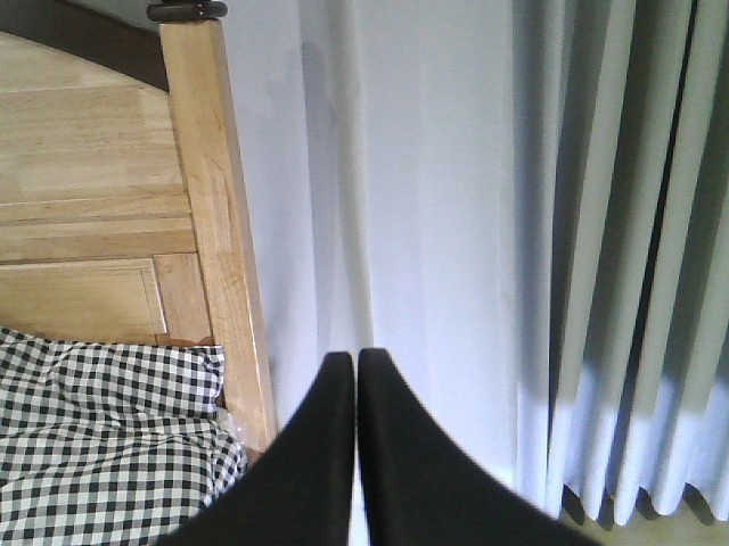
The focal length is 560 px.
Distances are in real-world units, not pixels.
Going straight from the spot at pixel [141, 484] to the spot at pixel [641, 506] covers one thousand seventy-four millimetres.
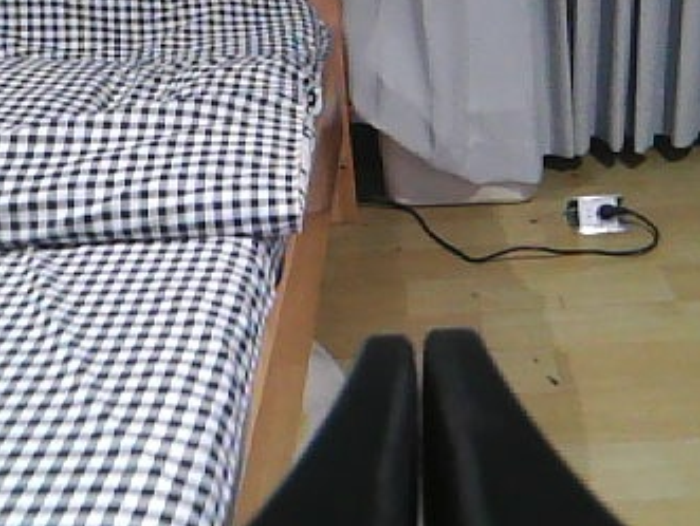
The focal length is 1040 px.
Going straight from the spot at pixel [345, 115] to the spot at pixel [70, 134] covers nine hundred thirty-nine millimetres.
